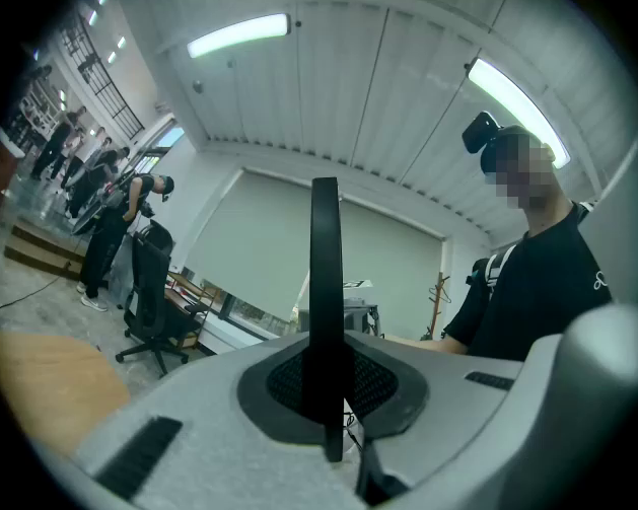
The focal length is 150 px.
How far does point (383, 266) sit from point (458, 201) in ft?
4.911

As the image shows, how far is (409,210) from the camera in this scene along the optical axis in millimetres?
1973

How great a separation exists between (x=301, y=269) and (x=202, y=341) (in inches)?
57.32

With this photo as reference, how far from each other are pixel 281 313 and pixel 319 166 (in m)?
2.043

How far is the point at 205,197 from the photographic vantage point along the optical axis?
6.423 feet

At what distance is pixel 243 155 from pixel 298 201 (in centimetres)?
127.4

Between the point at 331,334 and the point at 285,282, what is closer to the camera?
the point at 331,334

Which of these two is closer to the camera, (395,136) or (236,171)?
(395,136)

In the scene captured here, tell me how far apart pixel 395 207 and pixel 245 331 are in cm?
256.3

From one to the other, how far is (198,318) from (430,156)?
10.410 ft

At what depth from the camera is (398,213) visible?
202.0 cm

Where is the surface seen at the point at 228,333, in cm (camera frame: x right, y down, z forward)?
(-96.7, 83.6, 140.7)

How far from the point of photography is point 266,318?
5.897 ft

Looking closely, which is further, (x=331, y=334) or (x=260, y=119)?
(x=260, y=119)

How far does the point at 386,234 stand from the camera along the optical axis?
81.18 inches

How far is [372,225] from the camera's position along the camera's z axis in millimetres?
2088

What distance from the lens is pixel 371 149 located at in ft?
5.322

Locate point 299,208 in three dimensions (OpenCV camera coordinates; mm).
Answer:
(-276, -667, 2130)

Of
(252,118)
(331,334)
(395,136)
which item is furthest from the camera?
(252,118)

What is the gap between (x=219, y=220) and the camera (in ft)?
6.688

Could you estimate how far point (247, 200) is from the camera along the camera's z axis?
2.137 metres

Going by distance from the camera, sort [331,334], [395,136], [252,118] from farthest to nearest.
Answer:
[252,118]
[395,136]
[331,334]

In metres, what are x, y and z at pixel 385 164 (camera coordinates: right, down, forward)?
(0.871, -1.185, 1.742)
